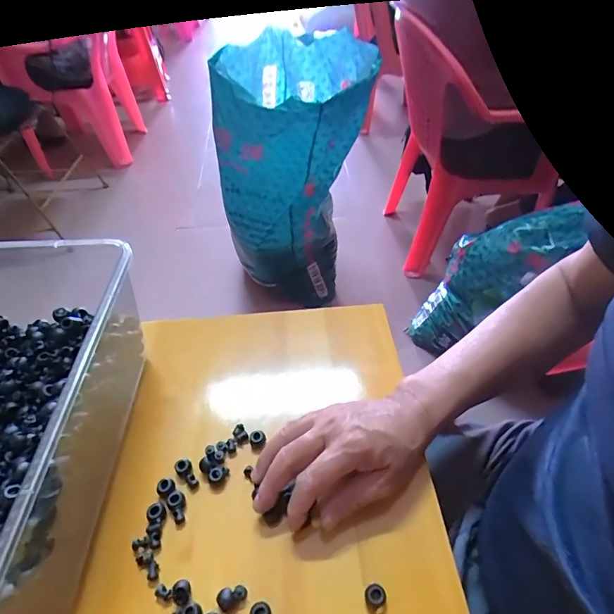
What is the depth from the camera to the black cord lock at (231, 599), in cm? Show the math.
Edges: (216, 599), (246, 599)
True size across the view ~ 2.2 cm
Apparent size = 246 - 216 = 30 px
Focal length ~ 420 px
Distance = focal length * true size / apparent size = 420 * 2.2 / 30 = 30.8 cm
